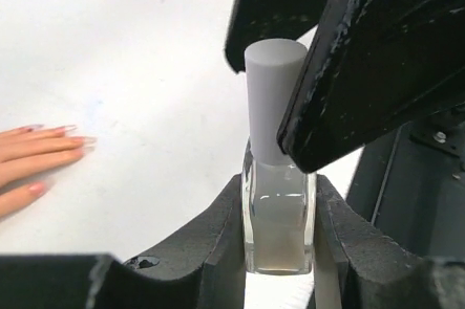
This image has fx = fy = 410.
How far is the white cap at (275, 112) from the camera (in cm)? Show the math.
Real span: about 3.4 cm
Edge pixels: (275, 39), (275, 164)
Apparent span = 164 - 39 = 125 px
Depth = focal length * real span / apparent span = 410 * 3.4 / 125 = 11.2 cm
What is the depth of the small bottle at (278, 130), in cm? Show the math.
Real span: about 6.9 cm
Edge pixels: (278, 39), (278, 273)
Apparent span = 273 - 39 = 234 px
Depth = focal length * real span / apparent span = 410 * 6.9 / 234 = 12.1 cm
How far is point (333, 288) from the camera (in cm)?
8.1
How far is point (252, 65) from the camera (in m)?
0.10
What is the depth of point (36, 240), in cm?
36.9
